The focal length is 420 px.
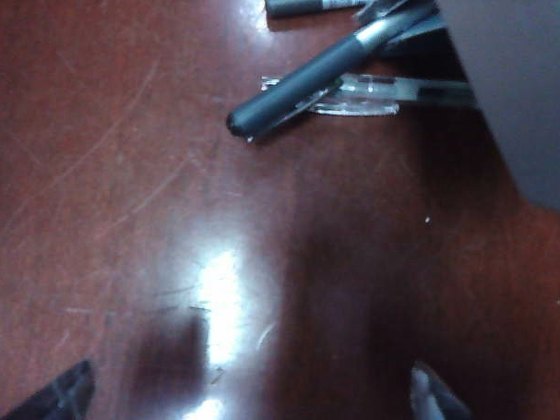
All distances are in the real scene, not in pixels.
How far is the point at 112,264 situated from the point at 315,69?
10.9 cm

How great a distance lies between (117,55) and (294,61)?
7.5 centimetres

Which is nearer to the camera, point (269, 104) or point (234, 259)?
point (269, 104)

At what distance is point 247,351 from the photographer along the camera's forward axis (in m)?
0.16

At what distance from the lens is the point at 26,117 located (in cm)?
17.9

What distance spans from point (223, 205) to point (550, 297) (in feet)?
0.45

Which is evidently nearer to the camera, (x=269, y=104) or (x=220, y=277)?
(x=269, y=104)

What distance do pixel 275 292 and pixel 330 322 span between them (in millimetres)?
25

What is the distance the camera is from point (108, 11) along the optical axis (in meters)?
0.18

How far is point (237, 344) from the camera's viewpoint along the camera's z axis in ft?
0.54

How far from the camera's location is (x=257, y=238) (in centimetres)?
17.0

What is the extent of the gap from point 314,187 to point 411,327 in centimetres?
6.8

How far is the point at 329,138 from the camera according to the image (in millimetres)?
175

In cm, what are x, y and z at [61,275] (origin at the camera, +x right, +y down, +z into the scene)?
(-8.7, 2.6, 17.0)

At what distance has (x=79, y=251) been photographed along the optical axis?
0.561 feet

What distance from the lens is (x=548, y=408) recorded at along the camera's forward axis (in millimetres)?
158

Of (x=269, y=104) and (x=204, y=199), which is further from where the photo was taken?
(x=204, y=199)

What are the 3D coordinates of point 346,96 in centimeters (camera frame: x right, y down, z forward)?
(2.6, -4.5, 16.7)

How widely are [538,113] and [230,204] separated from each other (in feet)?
0.42

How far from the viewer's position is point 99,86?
18.0cm

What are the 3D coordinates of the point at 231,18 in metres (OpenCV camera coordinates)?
(-0.021, -0.082, 0.183)
